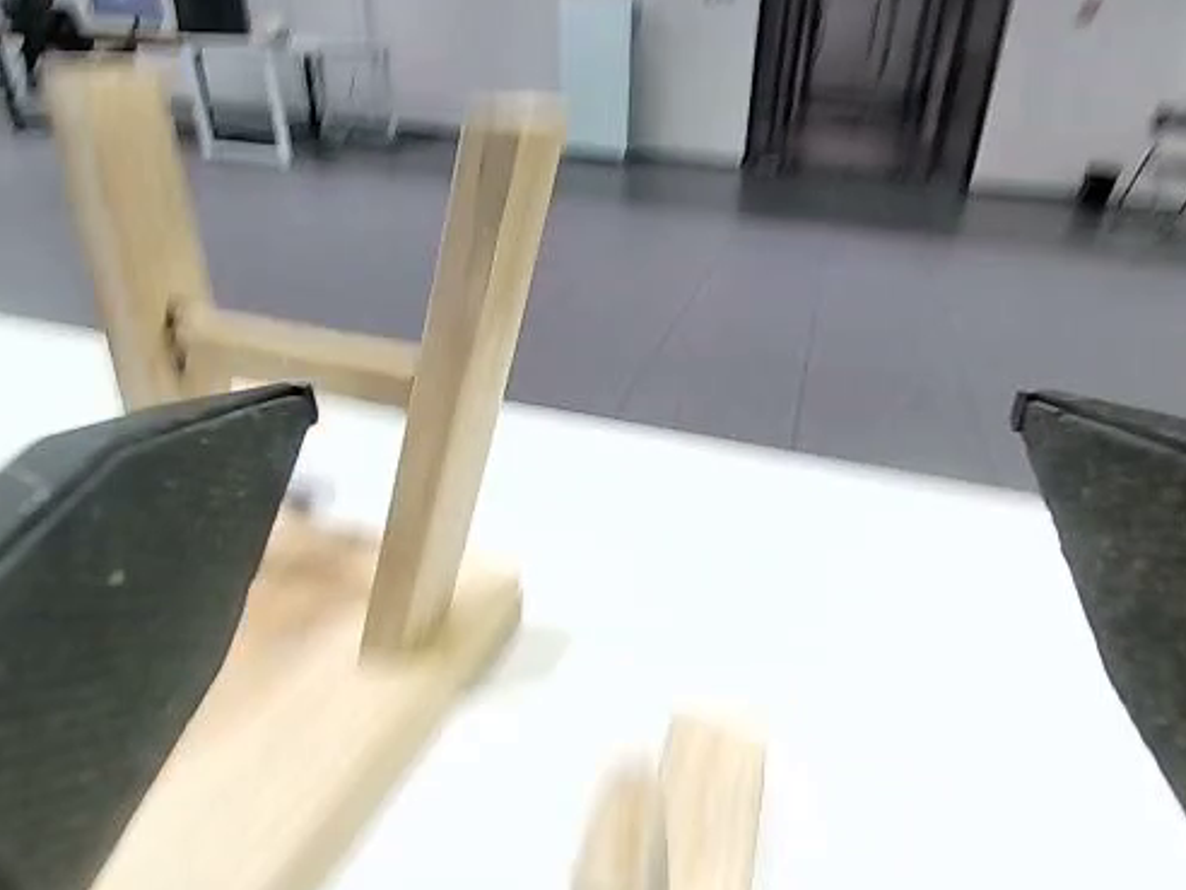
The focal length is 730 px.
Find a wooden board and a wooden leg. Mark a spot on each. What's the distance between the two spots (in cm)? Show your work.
Wooden board: at (712, 765), depth ≈ 27.4 cm
Wooden leg: at (514, 136), depth ≈ 21.2 cm
Difference across the image ≈ 22.4 cm
Depth difference = 27.4 − 21.2 = 6.2 cm
Total distance = √(difference across the image² + depth difference²) = √(22.4² + 6.2²) = 23.2 cm
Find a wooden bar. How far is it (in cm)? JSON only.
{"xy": [235, 343], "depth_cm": 27.7}
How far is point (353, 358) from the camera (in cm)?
26.7
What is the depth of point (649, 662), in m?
0.318
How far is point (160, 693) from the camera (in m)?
0.067
